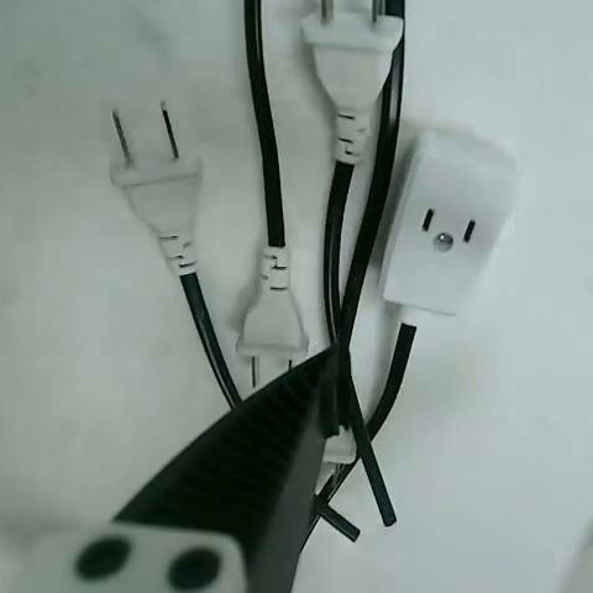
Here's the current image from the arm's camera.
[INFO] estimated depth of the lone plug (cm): 17.9
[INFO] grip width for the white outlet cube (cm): 3.1
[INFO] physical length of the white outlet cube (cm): 5.5
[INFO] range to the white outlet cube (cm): 16.3
